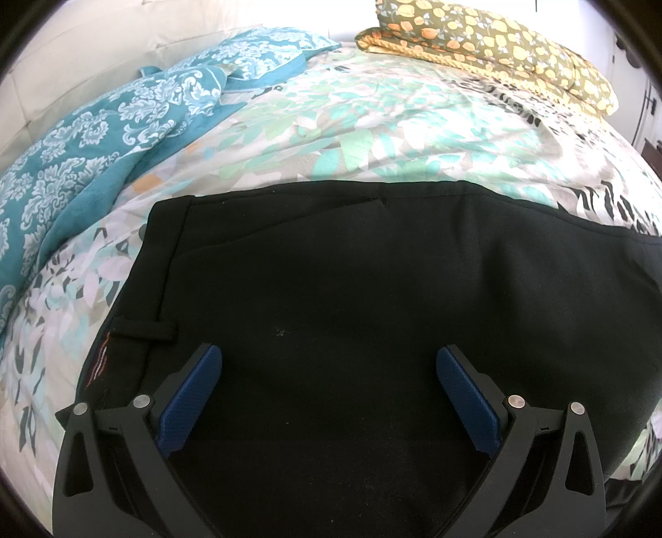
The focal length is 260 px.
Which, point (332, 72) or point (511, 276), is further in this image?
point (332, 72)

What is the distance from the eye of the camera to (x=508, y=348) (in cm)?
10.1

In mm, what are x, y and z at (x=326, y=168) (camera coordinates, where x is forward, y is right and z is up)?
(197, -1, 87)

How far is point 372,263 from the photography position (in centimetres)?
12.9

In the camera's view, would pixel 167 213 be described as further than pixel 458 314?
Yes

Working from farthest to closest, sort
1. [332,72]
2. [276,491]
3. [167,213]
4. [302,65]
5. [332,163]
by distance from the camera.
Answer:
[302,65]
[332,72]
[332,163]
[167,213]
[276,491]

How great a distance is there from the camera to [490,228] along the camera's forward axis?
0.138 meters

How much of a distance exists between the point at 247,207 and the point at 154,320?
0.301 feet

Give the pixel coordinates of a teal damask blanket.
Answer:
(95, 136)

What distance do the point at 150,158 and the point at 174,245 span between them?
21.6 cm

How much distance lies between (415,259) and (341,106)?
0.871ft

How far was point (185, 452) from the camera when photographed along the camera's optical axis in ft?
0.261

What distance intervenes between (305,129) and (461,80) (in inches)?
22.69

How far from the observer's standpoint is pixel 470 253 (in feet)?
0.428

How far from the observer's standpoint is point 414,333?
11.1 cm

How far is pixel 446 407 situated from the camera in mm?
91

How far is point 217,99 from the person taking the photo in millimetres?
328

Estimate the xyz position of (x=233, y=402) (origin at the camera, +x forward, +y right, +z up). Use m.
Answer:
(0.096, -0.041, -0.056)
